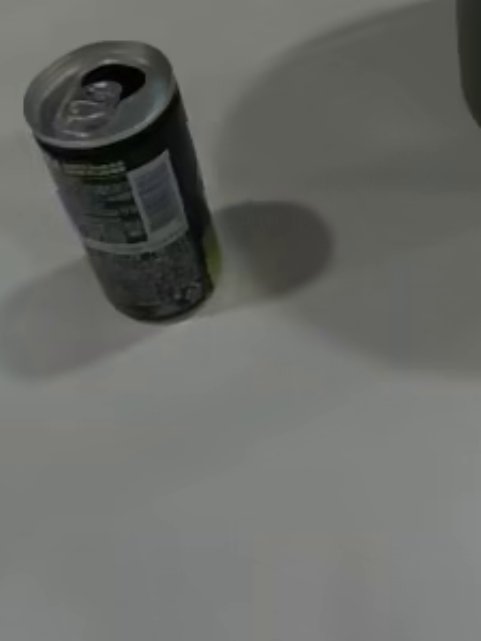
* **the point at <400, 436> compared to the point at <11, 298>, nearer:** the point at <400, 436>
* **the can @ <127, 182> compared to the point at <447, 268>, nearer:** the can @ <127, 182>
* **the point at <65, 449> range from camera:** 32.1 centimetres
